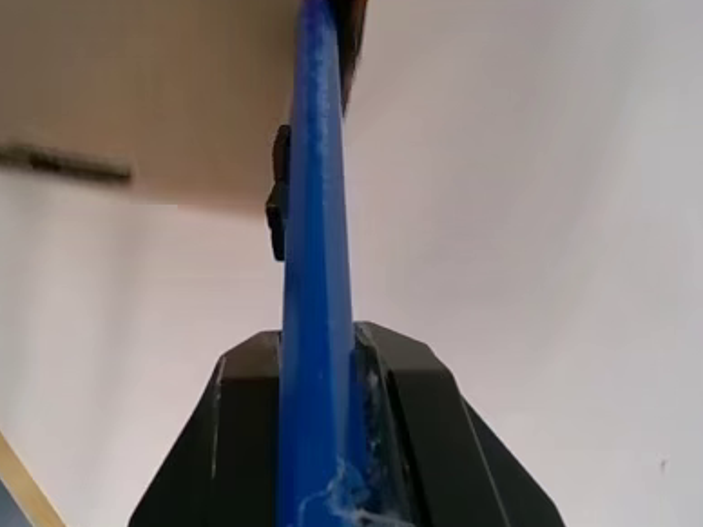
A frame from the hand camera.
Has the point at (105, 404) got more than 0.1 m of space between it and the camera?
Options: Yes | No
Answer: Yes
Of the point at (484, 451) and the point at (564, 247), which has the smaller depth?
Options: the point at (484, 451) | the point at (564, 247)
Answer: the point at (484, 451)
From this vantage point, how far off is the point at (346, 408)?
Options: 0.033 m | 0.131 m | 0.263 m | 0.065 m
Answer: 0.065 m
